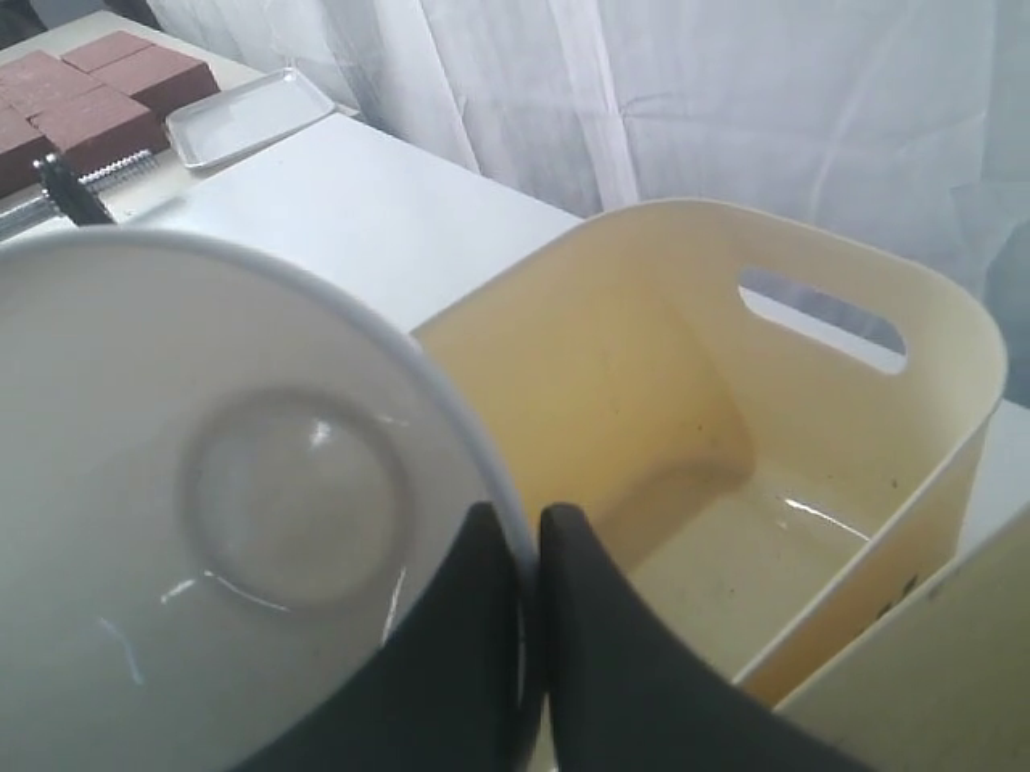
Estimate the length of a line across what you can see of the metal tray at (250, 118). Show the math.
Actual span: about 18.4 cm
Edge pixels: (173, 151), (316, 87)
Apparent span = sqrt((316 - 173)^2 + (151 - 87)^2) = 157 px
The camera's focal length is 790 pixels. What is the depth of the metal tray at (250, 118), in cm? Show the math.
Distance from the camera = focal length * actual span / apparent span = 790 * 18.4 / 157 = 92.6 cm
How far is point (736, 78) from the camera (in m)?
0.48
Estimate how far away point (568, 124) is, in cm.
63.7
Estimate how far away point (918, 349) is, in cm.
26.8
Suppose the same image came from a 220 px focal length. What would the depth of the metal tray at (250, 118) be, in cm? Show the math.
Distance from the camera = focal length * actual span / apparent span = 220 * 18.4 / 157 = 25.8 cm
